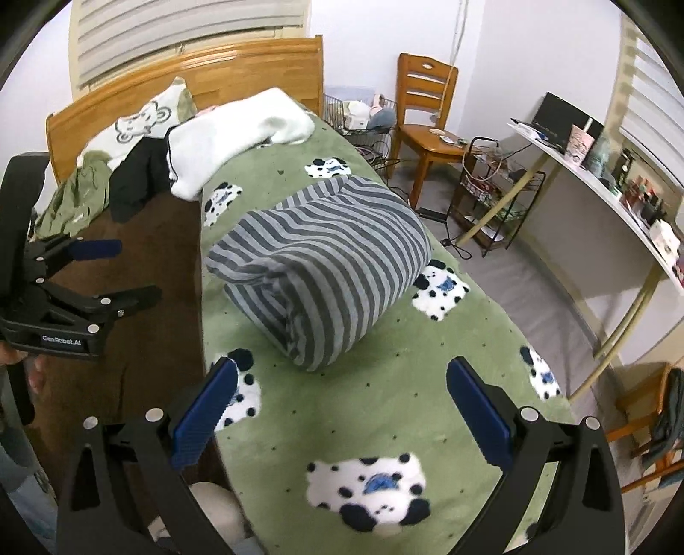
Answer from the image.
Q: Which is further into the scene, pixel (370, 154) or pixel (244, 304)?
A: Pixel (370, 154).
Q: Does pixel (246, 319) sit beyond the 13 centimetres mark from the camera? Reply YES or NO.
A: YES.
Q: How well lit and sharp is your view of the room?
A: The room is brightly lit and the view is mostly sharp, with dark curved corners from the wide lens.
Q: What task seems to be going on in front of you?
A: Bedding seems to be getting tidied or folded on the bed with hand-held grippers.
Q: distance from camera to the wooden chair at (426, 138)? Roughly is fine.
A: 120 centimetres.
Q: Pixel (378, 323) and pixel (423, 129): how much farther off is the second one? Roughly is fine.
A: 99 centimetres.
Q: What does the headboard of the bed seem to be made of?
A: Light brown wood
